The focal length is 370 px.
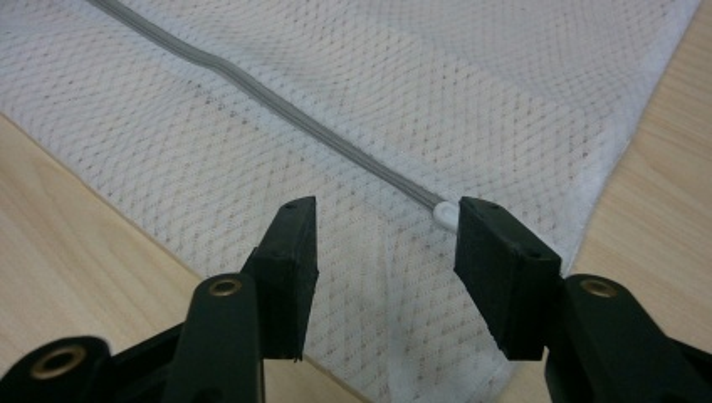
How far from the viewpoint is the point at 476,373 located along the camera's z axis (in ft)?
0.426

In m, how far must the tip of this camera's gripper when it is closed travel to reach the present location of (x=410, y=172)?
0.064

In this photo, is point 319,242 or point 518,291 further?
point 319,242

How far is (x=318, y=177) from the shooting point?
0.166m

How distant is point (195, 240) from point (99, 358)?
0.101 metres

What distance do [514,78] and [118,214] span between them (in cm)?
20.5

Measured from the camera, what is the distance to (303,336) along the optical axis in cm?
8.0

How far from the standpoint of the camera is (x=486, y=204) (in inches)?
3.72

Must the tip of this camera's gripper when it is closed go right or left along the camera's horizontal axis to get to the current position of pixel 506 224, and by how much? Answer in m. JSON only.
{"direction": "right", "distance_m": 0.026}

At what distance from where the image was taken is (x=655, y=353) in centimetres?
5.2

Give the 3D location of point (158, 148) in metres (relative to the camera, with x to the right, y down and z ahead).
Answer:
(-0.093, -0.025, 0.172)

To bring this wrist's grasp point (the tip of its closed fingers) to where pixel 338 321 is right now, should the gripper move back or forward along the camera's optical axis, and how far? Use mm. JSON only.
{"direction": "forward", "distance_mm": 26}

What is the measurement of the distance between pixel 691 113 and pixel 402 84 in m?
0.153

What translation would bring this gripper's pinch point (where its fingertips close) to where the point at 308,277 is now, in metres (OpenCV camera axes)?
(-0.020, 0.011, -0.029)

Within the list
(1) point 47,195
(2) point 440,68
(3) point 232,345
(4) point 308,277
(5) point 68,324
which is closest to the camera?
(3) point 232,345

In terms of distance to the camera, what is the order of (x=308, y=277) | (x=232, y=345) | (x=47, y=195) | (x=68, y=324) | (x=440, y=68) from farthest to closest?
(x=440, y=68)
(x=47, y=195)
(x=68, y=324)
(x=308, y=277)
(x=232, y=345)

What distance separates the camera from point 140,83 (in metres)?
0.190

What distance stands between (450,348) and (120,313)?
12.6 cm

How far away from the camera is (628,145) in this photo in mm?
181

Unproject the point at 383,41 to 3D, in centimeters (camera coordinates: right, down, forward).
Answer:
(1.6, -9.0, 20.5)

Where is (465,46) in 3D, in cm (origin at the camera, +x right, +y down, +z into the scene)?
(6.2, -8.7, 20.4)

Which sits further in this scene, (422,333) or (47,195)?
(47,195)

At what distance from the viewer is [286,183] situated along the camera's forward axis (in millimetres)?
164

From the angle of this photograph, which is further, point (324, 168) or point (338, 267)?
point (324, 168)

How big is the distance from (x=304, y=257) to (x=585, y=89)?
0.188 meters

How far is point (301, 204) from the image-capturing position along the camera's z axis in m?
0.096

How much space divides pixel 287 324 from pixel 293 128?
0.122m
